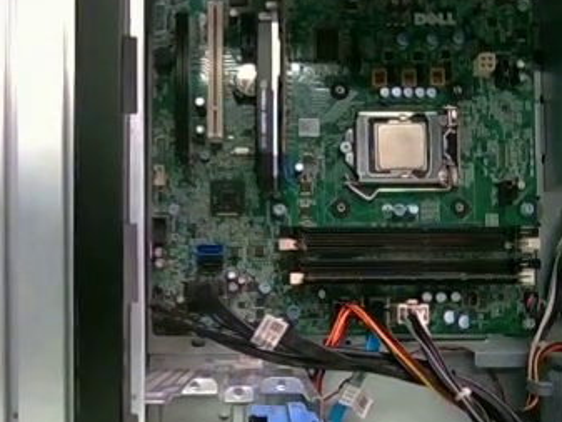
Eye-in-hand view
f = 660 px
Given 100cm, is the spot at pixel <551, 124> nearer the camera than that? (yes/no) yes
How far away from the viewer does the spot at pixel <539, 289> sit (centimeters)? about 42.4cm
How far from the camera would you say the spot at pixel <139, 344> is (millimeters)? about 259mm
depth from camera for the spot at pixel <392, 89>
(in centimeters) about 42.8cm
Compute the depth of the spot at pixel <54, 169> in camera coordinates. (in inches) about 17.2in
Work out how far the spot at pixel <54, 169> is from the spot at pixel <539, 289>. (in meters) about 0.326m
